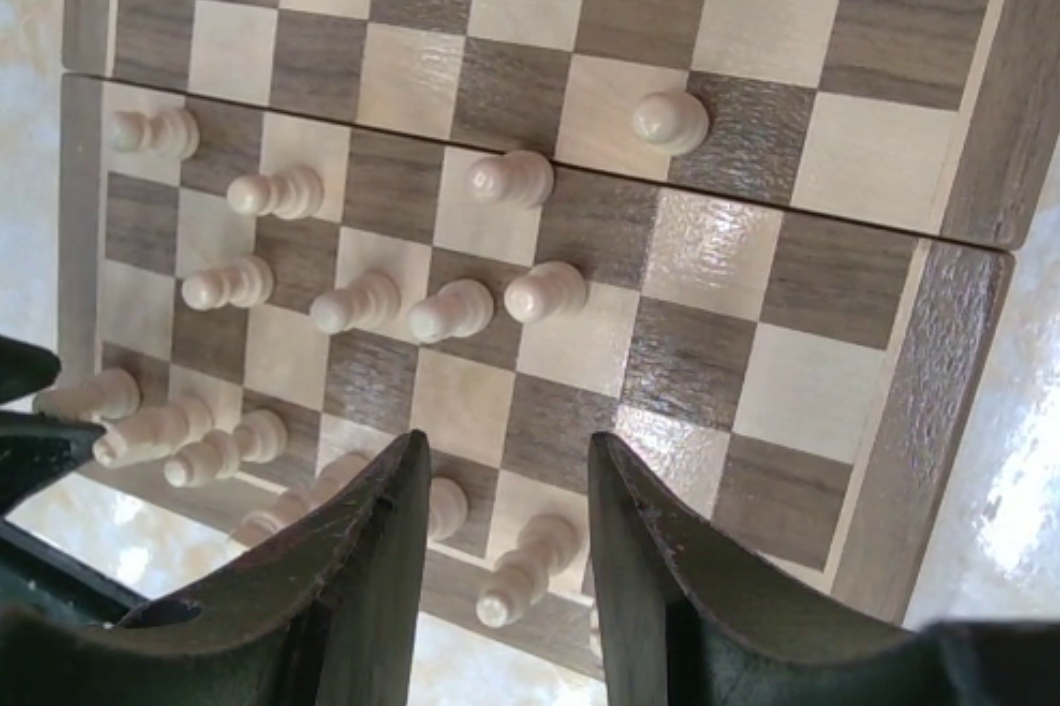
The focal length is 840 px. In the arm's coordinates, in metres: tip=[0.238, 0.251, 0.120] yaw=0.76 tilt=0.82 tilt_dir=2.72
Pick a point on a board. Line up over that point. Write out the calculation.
Board: at (784, 359)
Where the gripper would land: (627, 379)
Error right in the picture ~ 0.040 m
Error up in the picture ~ 0.007 m
Picture right, in the arm's axes = (cos(yaw), sin(yaw)) = (cos(0.76), sin(0.76)) = (0.725, 0.689)
Picture up, in the arm's axes = (-sin(yaw), cos(yaw)) = (-0.689, 0.725)
Move = error right * picture right + error up * picture up = 0.040 * (0.725, 0.689) + 0.007 * (-0.689, 0.725) = (0.024, 0.033) m
Goal = tip + move = (0.238, 0.251) + (0.024, 0.033) = (0.262, 0.284) m
Length of the move = sqrt(0.024**2 + 0.033**2) = 0.041 m
Already lined up (within 0.02 m)? 0.041 >= 0.02, so no
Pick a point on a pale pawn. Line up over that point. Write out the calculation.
Pale pawn: at (552, 290)
Where the gripper would land: (627, 379)
Error right in the picture ~ -0.014 m
Error up in the picture ~ 0.024 m
Picture right, in the arm's axes = (cos(yaw), sin(yaw)) = (cos(0.76), sin(0.76)) = (0.725, 0.689)
Picture up, in the arm's axes = (-sin(yaw), cos(yaw)) = (-0.689, 0.725)
Move = error right * picture right + error up * picture up = -0.014 * (0.725, 0.689) + 0.024 * (-0.689, 0.725) = (-0.027, 0.008) m
Goal = tip + move = (0.238, 0.251) + (-0.027, 0.008) = (0.211, 0.259) m
Length of the move = sqrt((-0.027)**2 + 0.008**2) = 0.028 m
Already lined up (within 0.02 m)? 0.028 >= 0.02, so no
